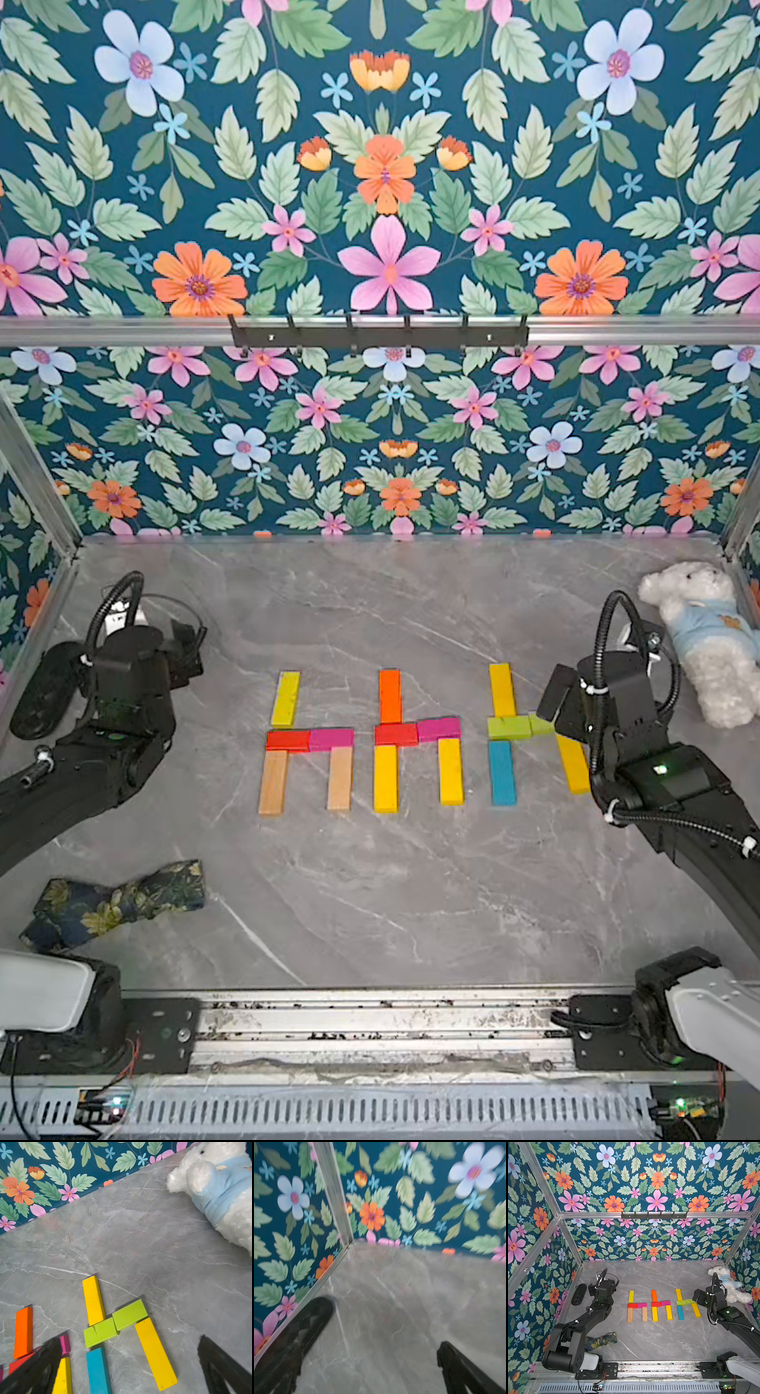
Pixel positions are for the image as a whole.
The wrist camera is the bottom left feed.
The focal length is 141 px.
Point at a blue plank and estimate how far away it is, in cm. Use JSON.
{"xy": [98, 1371], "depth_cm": 23.1}
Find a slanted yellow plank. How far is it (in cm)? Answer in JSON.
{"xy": [155, 1352], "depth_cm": 22.0}
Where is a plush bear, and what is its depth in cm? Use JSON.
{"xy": [245, 1207], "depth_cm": 19.5}
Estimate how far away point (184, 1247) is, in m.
0.292
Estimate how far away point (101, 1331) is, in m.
0.253
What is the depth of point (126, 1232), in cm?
34.8
